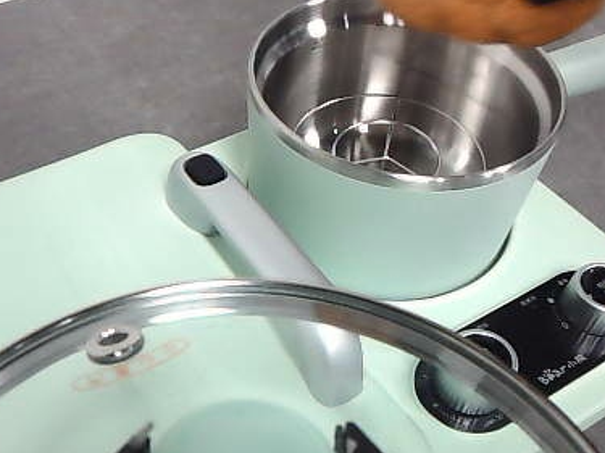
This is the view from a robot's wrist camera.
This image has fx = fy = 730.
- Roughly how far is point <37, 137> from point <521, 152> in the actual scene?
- My estimate is 34.2 cm.
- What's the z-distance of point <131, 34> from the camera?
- The camera is 63.5 cm from point <131, 34>.
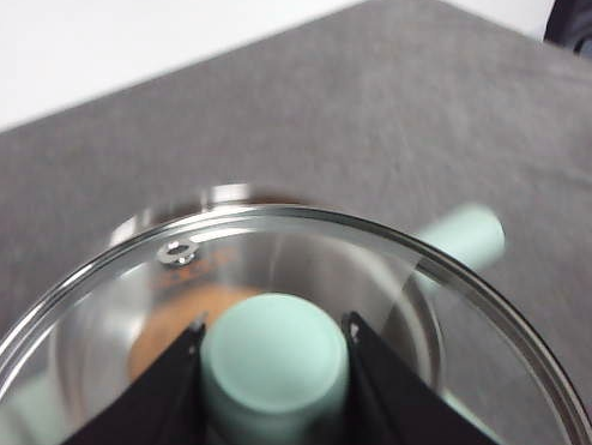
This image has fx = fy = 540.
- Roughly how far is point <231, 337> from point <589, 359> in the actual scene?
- My estimate is 36.4 cm.
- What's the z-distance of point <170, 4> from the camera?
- The camera is 58.5 cm from point <170, 4>.
